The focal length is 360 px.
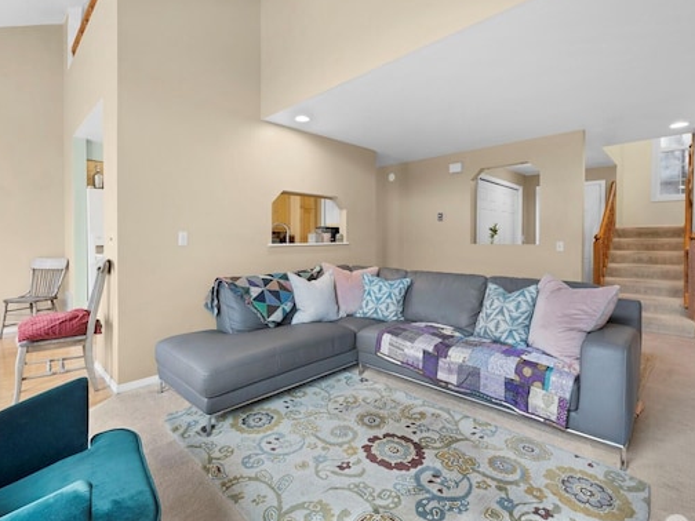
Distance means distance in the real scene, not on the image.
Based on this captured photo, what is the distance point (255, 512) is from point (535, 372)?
62.9 inches

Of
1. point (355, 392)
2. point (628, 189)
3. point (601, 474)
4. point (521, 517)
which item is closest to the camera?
point (521, 517)

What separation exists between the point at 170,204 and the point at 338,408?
6.80ft

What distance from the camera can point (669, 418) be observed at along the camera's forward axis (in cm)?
233

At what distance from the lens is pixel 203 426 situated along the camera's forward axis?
2221 millimetres

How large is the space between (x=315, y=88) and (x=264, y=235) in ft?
4.79

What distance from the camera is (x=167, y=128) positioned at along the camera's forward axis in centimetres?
291

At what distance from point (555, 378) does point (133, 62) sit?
11.8ft

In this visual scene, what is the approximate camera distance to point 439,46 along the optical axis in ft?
7.48

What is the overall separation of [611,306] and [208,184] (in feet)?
10.3

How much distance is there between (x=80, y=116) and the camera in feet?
12.4

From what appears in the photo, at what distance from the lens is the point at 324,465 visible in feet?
6.01

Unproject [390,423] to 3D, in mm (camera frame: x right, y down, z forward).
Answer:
(268, 1008, 2244)

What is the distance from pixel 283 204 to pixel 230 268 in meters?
3.43

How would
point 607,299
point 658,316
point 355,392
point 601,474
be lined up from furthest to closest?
point 658,316, point 355,392, point 607,299, point 601,474

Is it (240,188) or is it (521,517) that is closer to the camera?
(521,517)

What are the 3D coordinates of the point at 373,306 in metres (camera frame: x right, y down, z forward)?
(0.23, 0.42, 3.29)

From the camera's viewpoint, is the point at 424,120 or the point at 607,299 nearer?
the point at 607,299

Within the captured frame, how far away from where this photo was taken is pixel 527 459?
189 cm

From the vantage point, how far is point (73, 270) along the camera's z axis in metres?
4.37

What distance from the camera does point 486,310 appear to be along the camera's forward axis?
2.71 meters

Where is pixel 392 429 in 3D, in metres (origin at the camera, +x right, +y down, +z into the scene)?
(0.27, 1.01, 2.18)

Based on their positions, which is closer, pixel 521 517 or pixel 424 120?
pixel 521 517
